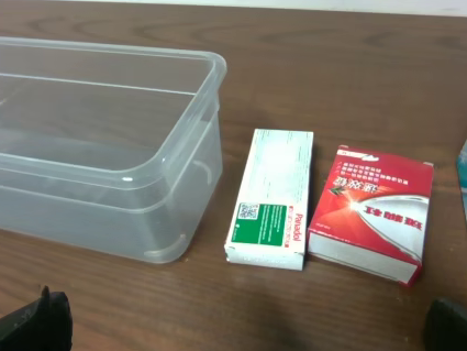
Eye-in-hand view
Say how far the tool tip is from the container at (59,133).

34.3 cm

